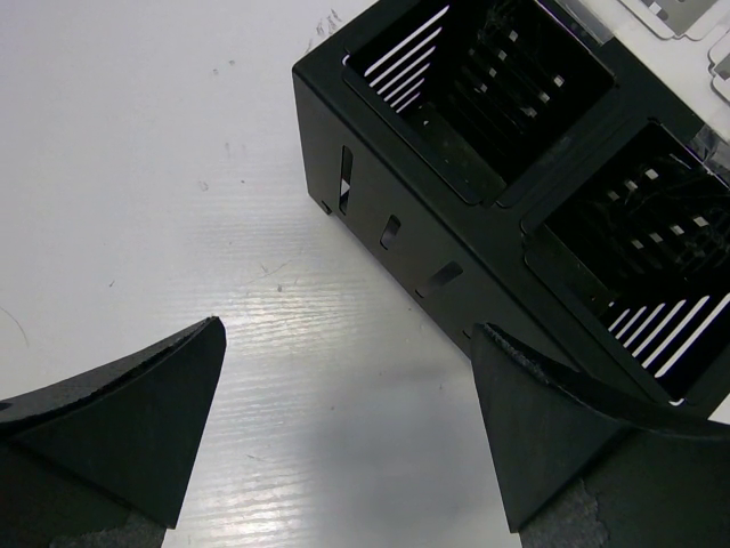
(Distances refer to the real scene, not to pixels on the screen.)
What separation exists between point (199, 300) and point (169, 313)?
19 millimetres

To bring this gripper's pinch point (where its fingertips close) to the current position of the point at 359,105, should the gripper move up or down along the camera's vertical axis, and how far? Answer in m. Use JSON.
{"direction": "up", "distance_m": 0.079}

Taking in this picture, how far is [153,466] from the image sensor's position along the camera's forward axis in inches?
4.02

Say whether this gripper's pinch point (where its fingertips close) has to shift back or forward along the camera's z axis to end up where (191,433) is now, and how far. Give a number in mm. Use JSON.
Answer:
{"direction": "back", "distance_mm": 25}

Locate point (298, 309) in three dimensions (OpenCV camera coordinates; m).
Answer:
(-0.040, 0.020, 0.276)

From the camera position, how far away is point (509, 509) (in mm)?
113

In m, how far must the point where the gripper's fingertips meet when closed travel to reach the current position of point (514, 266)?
0.06

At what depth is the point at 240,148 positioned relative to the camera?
11.38 inches

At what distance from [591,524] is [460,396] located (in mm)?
206

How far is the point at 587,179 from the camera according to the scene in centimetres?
16.5

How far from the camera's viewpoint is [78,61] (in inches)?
11.44

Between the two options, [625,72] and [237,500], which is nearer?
[625,72]

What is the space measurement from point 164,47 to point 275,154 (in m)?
0.11

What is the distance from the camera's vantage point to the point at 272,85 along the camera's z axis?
297 millimetres

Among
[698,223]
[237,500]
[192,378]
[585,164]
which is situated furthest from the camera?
[237,500]

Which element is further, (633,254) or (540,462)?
(633,254)

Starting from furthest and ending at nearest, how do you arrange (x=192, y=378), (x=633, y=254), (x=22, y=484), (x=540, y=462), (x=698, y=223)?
1. (x=633, y=254)
2. (x=698, y=223)
3. (x=192, y=378)
4. (x=540, y=462)
5. (x=22, y=484)

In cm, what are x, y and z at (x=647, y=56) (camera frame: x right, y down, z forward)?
(11.1, -8.6, 17.3)

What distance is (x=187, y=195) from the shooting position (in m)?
0.28

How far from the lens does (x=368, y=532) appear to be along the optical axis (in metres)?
0.26

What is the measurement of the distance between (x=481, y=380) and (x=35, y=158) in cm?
30.1

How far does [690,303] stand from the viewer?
196 mm

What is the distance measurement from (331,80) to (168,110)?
177 mm

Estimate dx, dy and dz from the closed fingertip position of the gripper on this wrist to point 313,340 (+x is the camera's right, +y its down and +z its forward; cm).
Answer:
(-2.5, 2.1, 12.5)

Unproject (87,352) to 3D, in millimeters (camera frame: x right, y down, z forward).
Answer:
(-164, 45, 263)

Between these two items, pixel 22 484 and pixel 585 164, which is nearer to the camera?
pixel 22 484

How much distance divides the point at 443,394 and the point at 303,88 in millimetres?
193
